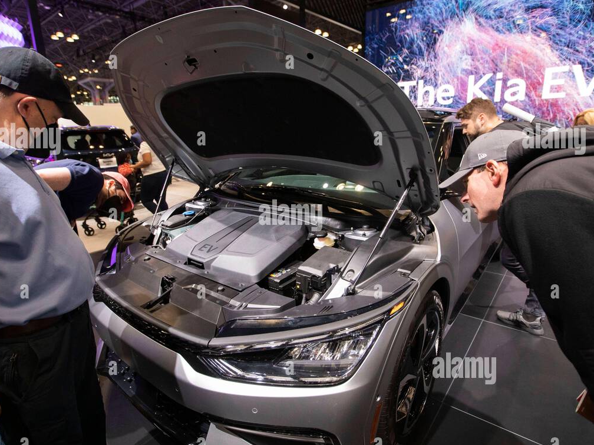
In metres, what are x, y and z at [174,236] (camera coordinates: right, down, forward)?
(-0.83, 0.10, 2.26)

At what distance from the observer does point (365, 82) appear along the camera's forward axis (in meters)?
1.50

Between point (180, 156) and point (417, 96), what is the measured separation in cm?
612

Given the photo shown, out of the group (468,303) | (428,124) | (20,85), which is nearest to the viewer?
(20,85)

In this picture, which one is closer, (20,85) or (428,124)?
(20,85)

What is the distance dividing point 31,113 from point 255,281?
1.10 meters

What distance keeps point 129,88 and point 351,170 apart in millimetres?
1418

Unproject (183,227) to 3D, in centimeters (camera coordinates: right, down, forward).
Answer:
(-80, 4, 235)

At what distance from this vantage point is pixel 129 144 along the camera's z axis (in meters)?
6.35

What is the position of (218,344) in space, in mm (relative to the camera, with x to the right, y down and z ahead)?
(-300, 471, 1256)

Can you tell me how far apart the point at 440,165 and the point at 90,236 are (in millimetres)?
5141

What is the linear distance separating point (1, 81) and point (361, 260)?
4.94ft

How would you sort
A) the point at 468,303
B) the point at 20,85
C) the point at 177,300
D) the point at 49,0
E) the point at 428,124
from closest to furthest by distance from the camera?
the point at 20,85 < the point at 177,300 < the point at 428,124 < the point at 468,303 < the point at 49,0

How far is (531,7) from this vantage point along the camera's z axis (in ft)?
18.6

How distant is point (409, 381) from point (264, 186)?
5.27 feet

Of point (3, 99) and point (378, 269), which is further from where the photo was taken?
point (378, 269)

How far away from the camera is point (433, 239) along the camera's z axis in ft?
6.29

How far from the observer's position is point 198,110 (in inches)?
86.0

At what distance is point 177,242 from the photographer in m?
2.01

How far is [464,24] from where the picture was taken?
251 inches

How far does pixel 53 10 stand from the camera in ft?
39.9

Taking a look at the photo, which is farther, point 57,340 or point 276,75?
point 276,75

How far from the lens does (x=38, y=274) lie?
1.08m
